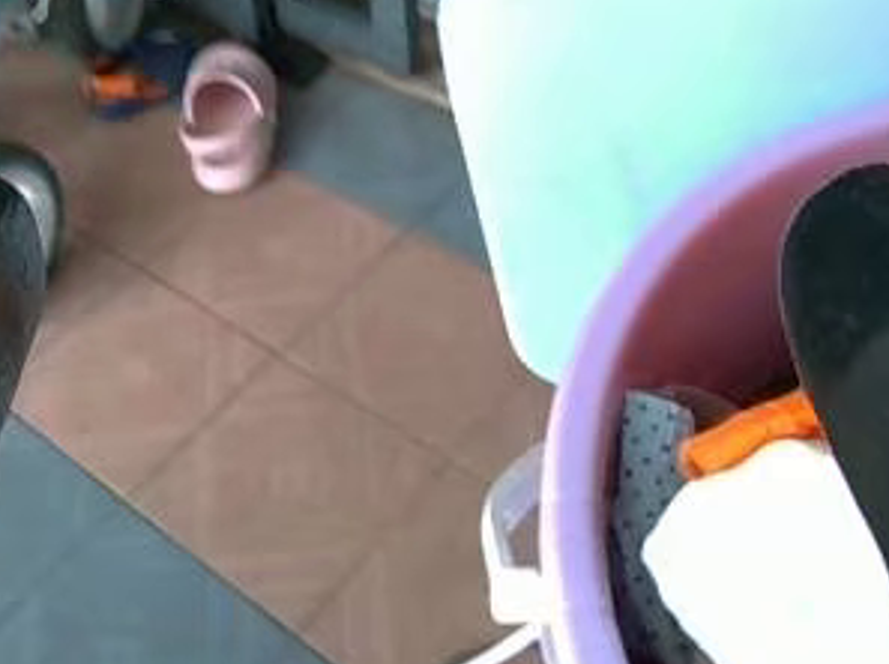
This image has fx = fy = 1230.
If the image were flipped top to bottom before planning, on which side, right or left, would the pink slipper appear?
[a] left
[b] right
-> a
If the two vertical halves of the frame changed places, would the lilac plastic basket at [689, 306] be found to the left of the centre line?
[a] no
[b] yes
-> b
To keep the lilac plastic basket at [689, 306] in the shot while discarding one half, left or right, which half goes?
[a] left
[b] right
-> a
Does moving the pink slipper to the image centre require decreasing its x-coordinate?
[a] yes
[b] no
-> b
